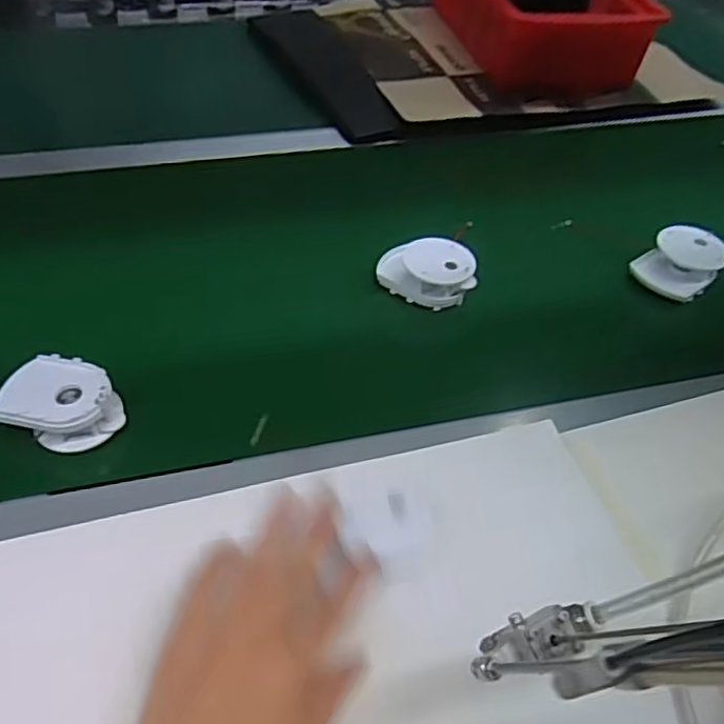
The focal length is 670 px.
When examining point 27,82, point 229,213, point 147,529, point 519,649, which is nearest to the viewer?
point 519,649

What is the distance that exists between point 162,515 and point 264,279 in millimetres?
419

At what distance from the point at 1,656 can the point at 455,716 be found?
26.6 cm

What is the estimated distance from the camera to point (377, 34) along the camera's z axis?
964mm

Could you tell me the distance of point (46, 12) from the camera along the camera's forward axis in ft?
6.083

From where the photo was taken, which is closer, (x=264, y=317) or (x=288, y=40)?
(x=264, y=317)

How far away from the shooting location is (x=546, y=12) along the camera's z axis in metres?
0.875

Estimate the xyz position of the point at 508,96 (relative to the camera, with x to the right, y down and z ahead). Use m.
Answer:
(0.174, -0.319, 0.869)

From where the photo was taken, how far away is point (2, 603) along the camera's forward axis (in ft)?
1.176

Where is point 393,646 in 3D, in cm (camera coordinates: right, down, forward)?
(1.9, 17.9, 41.2)

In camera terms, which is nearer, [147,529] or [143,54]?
[147,529]

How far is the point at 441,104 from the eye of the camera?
0.840 meters

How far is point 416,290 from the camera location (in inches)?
24.21

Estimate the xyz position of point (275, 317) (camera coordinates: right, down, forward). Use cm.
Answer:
(-10.5, -5.1, 79.4)

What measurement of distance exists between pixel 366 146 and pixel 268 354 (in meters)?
0.262

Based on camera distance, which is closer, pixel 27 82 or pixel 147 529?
pixel 147 529

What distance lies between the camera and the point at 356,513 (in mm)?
433

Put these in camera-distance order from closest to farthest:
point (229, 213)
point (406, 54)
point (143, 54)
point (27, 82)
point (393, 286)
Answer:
point (393, 286) → point (229, 213) → point (406, 54) → point (143, 54) → point (27, 82)

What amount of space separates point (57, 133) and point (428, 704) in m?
1.922

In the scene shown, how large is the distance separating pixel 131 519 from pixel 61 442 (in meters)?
0.092

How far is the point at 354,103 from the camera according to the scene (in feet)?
2.738

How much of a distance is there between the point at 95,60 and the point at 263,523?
4.589 ft

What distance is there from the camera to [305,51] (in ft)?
3.016
